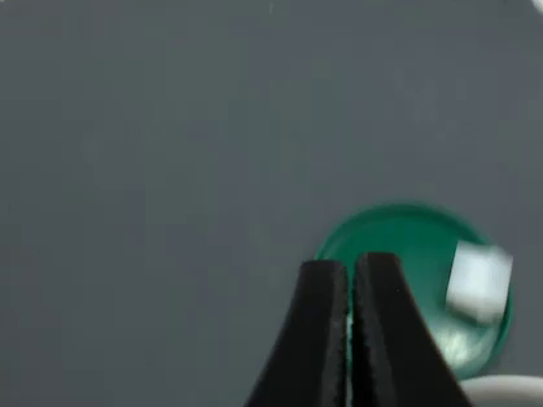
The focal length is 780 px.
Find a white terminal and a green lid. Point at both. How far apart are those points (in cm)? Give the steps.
White terminal: at (477, 280), depth: about 33.5 cm
Green lid: at (404, 236), depth: about 35.3 cm
Gap across the image: about 3.2 cm
Depth gap = 35.3 - 33.5 = 1.8 cm
Total distance = sqrt(gap across the image^2 + depth gap^2) = sqrt(3.2^2 + 1.8^2) = 3.7 cm
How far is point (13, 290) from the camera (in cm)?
34.6
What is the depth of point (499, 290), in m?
0.332
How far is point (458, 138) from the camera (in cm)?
39.0
